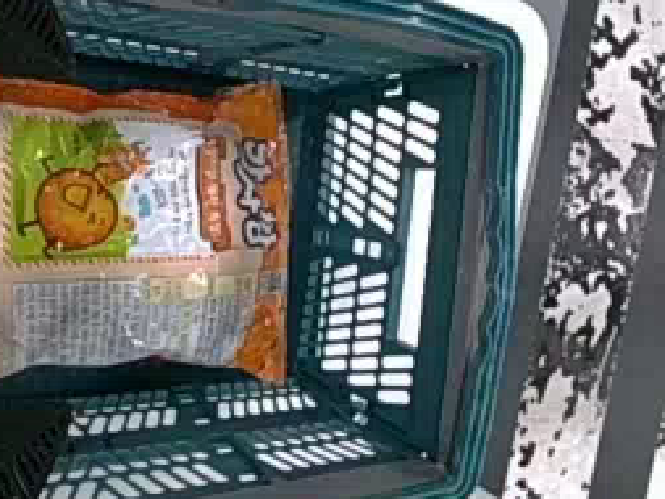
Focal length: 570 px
whats closer to the camera pixel (x=161, y=219) or pixel (x=603, y=48)
Return JSON. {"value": "pixel (x=161, y=219)"}
Between pixel (x=603, y=48) and pixel (x=561, y=19), how far is it (m)? Return JSON. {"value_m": 0.22}
What's the camera depth reading for pixel (x=561, y=19) (m)? Return JSON. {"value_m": 1.51}
Relative to the camera, is pixel (x=135, y=326) nearer than pixel (x=566, y=408)? Return JSON. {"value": true}
Camera distance of pixel (x=148, y=242) (m)? Return JSON. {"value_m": 0.26}
In the actual world, pixel (x=161, y=219) is how far from pixel (x=135, y=326) (m)? Return JSON. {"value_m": 0.05}
How far away does pixel (x=658, y=263) sit from the point where this was shot (m)? Return JSON. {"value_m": 1.93}
Find the real distance, not the image one, between pixel (x=658, y=263) and pixel (x=148, y=242). (Unit: m) Return JSON. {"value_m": 2.02}
